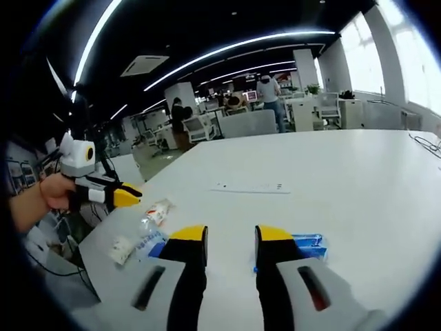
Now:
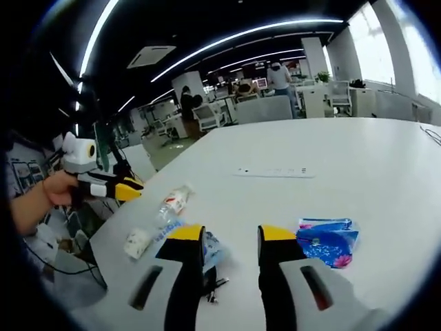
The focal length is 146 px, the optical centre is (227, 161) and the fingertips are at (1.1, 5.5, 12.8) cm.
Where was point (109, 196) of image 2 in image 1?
[106, 203]
